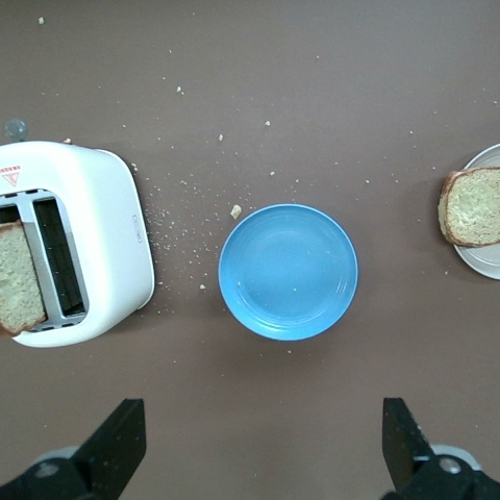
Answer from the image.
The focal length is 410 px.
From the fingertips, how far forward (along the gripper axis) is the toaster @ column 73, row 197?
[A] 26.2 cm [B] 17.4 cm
A
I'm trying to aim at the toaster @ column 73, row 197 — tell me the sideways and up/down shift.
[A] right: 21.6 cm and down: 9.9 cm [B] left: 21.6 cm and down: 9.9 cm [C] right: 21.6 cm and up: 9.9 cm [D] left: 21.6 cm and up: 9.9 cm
D
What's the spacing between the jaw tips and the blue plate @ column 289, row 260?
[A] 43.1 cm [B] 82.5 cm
A
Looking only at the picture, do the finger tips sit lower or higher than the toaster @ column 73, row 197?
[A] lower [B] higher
A
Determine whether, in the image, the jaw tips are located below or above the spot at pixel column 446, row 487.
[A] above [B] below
A
